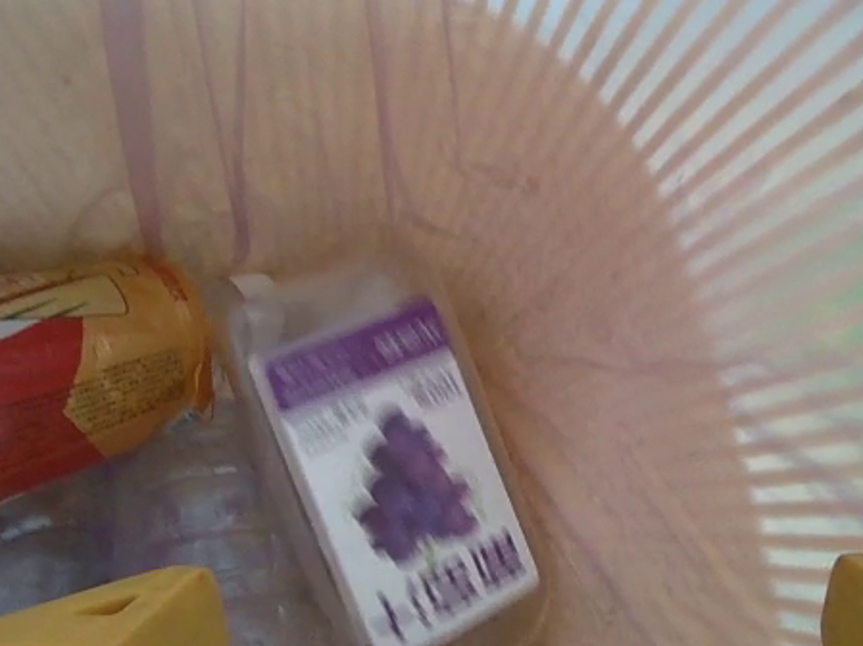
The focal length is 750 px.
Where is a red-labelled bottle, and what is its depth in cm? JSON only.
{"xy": [20, 398], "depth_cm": 18.7}
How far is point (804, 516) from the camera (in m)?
0.129
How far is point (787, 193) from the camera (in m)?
0.119
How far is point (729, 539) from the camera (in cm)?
14.8
